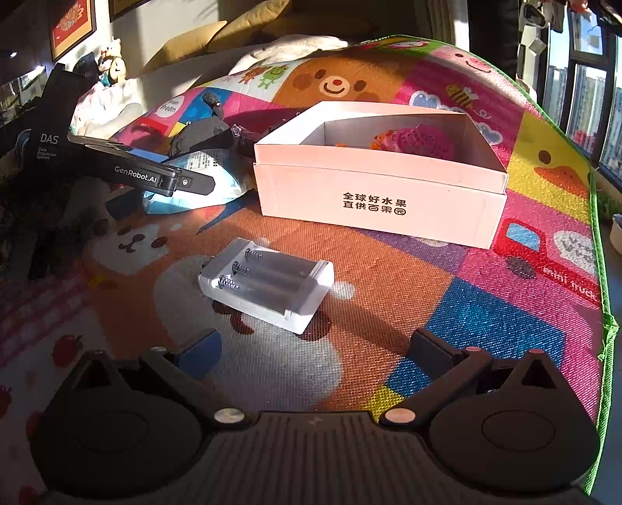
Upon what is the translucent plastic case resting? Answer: The translucent plastic case is resting on the colourful cartoon mat.
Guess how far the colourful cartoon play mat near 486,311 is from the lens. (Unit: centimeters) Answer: 16.3 centimeters
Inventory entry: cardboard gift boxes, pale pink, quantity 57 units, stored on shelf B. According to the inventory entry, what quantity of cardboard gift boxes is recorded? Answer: 57 units
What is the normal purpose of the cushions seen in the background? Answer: Cushions are normally used to provide comfort and support when a person sits or reclines.
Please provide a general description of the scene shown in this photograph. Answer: The photograph shows a sunlit indoor area in which several objects rest on a brightly coloured mat printed with cartoon pictures. A pale pink open box and a translucent plastic case are in view, and black gripper jaws are visible along the lower edge. Framed pictures and cushions appear in the upper left, and windows are visible on the right.
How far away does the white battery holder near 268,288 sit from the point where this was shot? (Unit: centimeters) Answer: 17.1 centimeters
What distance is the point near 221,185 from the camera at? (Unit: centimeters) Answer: 26.3 centimeters
